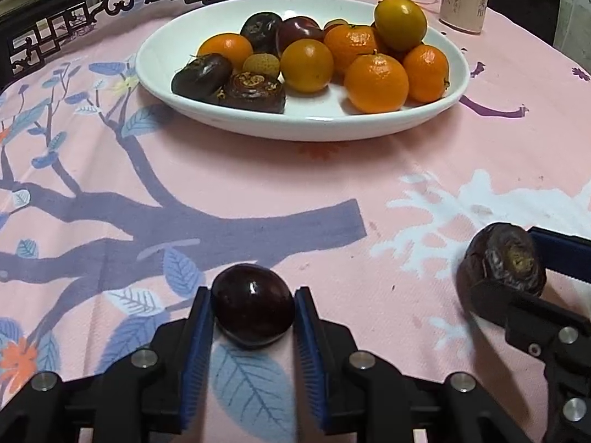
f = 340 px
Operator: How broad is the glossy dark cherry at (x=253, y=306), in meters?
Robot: Around 0.027 m
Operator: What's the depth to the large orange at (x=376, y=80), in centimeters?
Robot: Around 17.7 cm
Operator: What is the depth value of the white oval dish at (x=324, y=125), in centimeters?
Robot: Around 15.2 cm
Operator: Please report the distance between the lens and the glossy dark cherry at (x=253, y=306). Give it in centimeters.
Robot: Around 10.8 cm
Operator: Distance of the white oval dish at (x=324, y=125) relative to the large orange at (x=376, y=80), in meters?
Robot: Around 0.059 m
